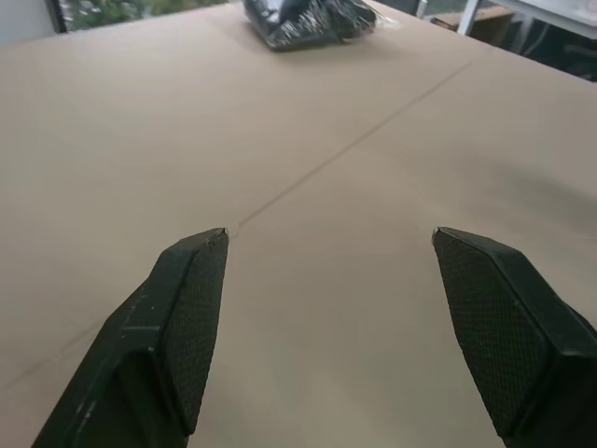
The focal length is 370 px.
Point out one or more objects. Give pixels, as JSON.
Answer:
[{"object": "clear bag", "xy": [308, 19]}, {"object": "table", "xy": [141, 131]}]

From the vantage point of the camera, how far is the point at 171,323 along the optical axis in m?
0.062

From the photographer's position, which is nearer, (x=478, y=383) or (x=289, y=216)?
(x=478, y=383)

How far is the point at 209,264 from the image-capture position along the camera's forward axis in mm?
84

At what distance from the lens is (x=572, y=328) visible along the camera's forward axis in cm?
6.0

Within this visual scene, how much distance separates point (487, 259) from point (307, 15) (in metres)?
0.508

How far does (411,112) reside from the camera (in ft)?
1.395

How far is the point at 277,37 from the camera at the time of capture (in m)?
0.487

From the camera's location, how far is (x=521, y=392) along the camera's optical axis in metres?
0.063

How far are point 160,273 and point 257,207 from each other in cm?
21.3

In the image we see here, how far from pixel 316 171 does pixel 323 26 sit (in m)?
0.286

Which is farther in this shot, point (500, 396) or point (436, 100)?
point (436, 100)

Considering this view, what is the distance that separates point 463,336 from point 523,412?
2.2 cm

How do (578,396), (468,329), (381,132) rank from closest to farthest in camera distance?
(578,396) < (468,329) < (381,132)

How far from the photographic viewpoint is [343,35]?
0.523 metres

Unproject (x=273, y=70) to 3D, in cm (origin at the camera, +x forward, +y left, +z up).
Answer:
(46.4, 3.1, 19.7)

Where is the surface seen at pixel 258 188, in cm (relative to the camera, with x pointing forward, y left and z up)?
(29.8, 3.2, 3.0)

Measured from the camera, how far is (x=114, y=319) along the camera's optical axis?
62mm
